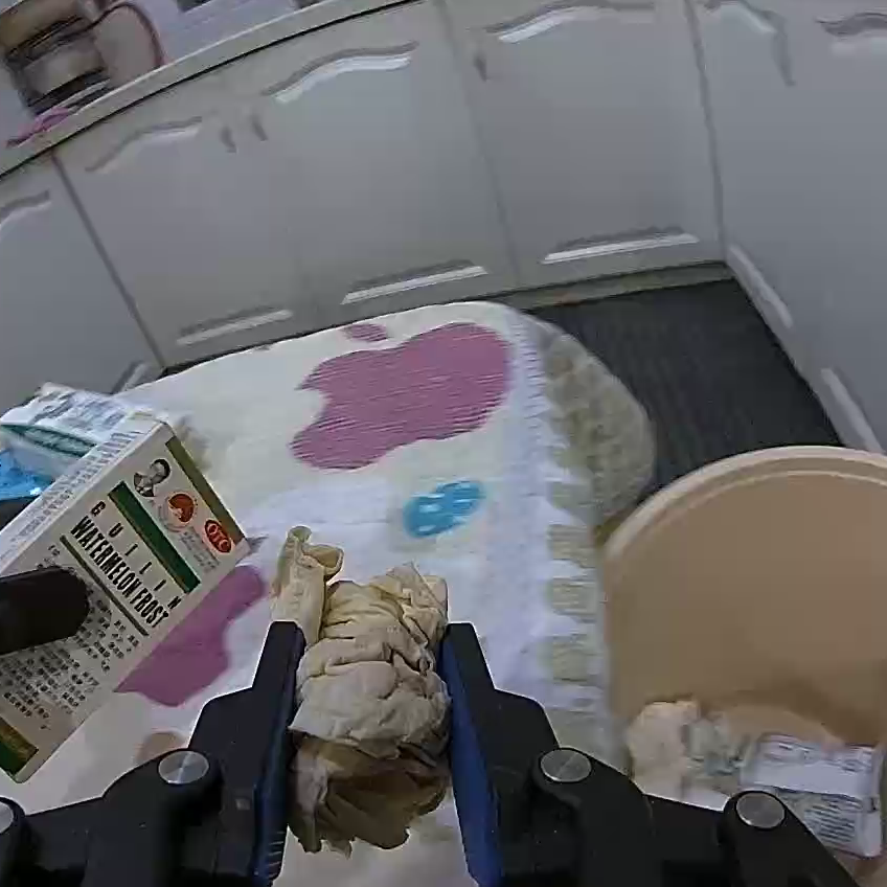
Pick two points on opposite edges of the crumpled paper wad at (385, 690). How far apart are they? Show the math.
True size ≈ 2.4 cm
Endpoints: (297, 693), (447, 689)
Size in the image = √((447 − 297)² + (693 − 689)²) = 150 px
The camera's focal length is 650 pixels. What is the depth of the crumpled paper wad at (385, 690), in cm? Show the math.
Distance from the camera = focal length × true size / size in the image = 650 × 2.4 / 150 = 10.4 cm
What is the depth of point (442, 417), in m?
0.315
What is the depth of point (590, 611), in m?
0.217
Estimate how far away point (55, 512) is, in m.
0.159
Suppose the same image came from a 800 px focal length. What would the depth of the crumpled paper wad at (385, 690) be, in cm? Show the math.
Distance from the camera = focal length × true size / size in the image = 800 × 2.4 / 150 = 12.8 cm
